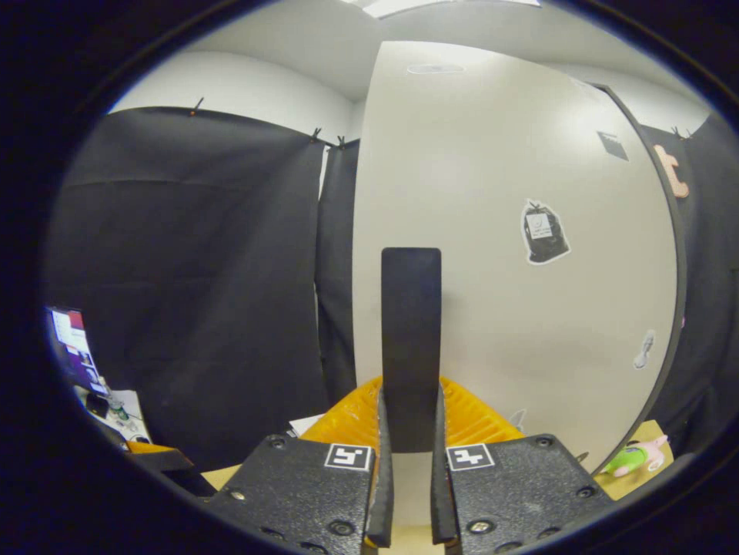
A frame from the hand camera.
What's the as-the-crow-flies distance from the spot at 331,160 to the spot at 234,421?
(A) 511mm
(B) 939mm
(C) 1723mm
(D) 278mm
B
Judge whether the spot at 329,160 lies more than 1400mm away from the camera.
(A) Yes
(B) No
B
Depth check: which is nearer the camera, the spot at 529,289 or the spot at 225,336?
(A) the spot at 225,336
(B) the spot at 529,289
B
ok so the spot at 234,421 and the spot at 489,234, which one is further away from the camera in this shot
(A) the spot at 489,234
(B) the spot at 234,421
B
